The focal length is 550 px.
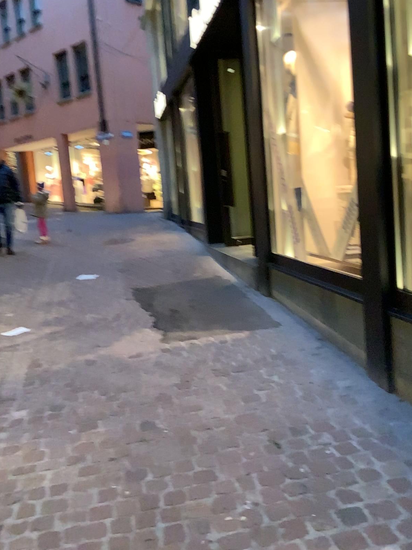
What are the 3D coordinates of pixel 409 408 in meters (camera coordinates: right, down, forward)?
(1.02, 0.67, 2.80)

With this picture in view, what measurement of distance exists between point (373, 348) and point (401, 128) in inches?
45.5

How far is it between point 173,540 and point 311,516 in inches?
19.4

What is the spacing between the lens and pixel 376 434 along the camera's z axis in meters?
2.55

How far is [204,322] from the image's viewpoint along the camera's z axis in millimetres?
4471

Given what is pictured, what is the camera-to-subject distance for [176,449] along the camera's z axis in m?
2.57

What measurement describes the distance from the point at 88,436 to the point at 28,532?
2.41 ft

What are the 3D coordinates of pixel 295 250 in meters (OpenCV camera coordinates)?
(0.75, -0.21, 4.61)

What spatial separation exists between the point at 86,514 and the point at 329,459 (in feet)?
3.33

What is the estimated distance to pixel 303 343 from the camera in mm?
3910

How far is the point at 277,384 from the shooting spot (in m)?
3.20

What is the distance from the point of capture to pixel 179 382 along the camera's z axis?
3.36m

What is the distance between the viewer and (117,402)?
3140mm

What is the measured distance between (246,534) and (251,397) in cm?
114

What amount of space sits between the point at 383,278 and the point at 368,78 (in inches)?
40.0

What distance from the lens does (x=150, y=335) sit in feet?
14.2

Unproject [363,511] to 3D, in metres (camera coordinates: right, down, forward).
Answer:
(0.56, 0.84, 2.00)

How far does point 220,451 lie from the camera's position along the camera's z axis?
2.51 metres
